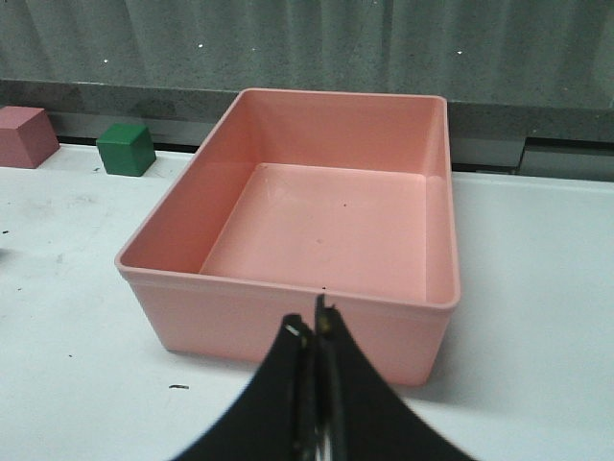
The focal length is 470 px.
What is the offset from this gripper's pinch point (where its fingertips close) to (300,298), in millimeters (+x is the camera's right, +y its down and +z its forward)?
(-5, 21, 199)

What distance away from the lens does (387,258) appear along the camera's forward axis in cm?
47.6

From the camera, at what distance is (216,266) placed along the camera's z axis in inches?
18.76

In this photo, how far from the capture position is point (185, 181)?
0.432m

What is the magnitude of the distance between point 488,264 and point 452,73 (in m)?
0.271

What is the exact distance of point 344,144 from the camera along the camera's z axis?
1.928ft

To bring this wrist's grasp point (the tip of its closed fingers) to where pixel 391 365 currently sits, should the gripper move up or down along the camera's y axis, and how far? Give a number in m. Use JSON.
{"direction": "down", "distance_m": 0.075}

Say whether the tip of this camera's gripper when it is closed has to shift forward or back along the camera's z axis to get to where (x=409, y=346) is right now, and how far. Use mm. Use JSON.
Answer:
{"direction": "forward", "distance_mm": 212}

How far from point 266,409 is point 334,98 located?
1.677ft

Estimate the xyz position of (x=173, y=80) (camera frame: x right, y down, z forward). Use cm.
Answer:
(-17.3, -18.3, 62.6)

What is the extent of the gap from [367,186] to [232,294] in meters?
0.294

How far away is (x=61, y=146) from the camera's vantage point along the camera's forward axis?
686mm

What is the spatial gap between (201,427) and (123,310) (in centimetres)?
14.7

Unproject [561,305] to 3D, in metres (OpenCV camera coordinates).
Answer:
(0.229, 0.077, 0.424)

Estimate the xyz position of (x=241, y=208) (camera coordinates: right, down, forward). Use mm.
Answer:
(-73, -12, 549)

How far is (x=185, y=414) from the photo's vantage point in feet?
1.169

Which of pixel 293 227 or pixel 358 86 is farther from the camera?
pixel 358 86

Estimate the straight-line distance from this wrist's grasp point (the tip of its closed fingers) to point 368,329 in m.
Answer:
0.216

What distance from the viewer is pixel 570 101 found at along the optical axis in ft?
1.746

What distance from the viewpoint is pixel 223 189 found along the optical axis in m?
0.519

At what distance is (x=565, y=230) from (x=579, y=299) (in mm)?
101

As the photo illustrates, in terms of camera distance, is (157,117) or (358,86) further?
(157,117)

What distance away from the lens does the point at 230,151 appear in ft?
1.751

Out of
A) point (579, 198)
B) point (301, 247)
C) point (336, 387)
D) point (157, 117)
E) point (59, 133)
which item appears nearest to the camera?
point (336, 387)

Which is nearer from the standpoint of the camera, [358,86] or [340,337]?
[340,337]

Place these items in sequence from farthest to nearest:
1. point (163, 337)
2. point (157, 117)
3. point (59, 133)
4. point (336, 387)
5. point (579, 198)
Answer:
point (59, 133), point (157, 117), point (579, 198), point (163, 337), point (336, 387)

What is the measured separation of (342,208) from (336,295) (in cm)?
24.4
